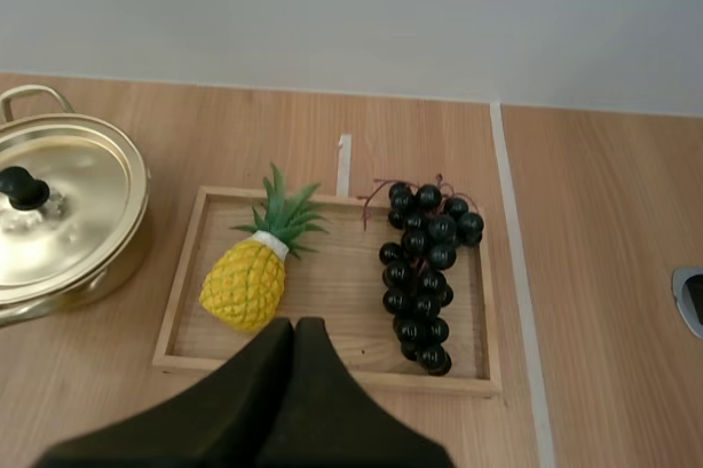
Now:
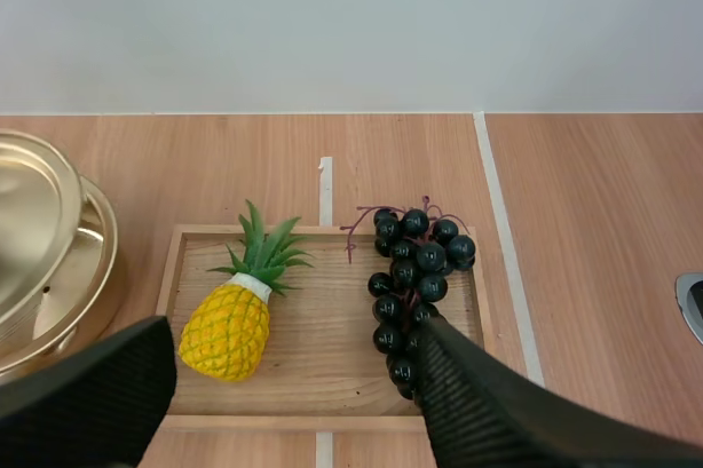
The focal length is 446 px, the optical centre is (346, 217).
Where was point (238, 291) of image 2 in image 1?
[258, 246]
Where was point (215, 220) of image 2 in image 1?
[238, 185]
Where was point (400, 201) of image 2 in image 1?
[414, 178]
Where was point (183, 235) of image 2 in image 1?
[207, 196]
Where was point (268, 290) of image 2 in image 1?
[286, 249]
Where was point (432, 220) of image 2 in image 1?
[444, 197]
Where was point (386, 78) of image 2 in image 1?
[409, 62]
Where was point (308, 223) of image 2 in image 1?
[326, 193]
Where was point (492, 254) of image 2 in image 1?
[499, 236]
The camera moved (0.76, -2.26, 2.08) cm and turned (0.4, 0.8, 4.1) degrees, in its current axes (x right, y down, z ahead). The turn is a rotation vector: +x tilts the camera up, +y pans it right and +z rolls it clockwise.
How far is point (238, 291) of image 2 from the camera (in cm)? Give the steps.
In image 1: (258, 246)
Lens distortion: small
With the camera's turn undone = (258, 246) rotated by (-0.4, -0.8, -4.1) degrees = (254, 256)
Disparity in y = 256 - 291 = -35 px
Pixels from centre = 256 - 217 = 39 px
Depth = (focal length · move down - pixels from centre · move ahead) / disparity = (446 · (-2.26) - 39 · 2.08) / (-35) = (-1007.96 - 81.12) / (-35) = -1089.08 / (-35) = 31.1 cm
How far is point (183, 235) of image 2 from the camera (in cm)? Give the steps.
In image 1: (207, 196)
Lens distortion: small
With the camera's turn undone = (207, 196) rotated by (-0.4, -0.8, -4.1) degrees = (199, 209)
Disparity in y = 209 - 235 = -26 px
Pixels from centre = 209 - 217 = -8 px
Depth = (focal length · move down - pixels from centre · move ahead) / disparity = (446 · (-2.26) - (-8) · 2.08) / (-26) = (-1007.96 - (-16.64)) / (-26) = -991.32 / (-26) = 38.1 cm
